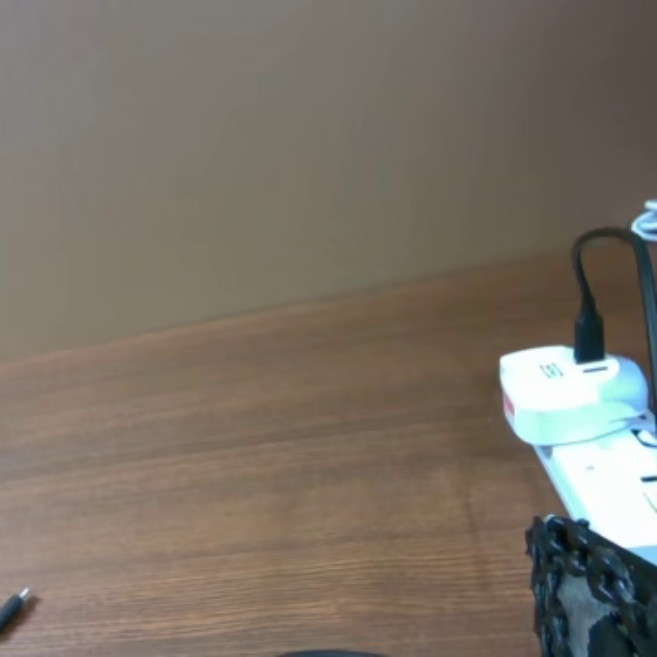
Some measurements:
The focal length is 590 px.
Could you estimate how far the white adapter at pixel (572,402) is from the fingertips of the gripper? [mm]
Distance is 275 mm.
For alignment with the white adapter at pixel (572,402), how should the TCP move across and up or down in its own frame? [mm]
Go 168 mm to the right and 95 mm down.
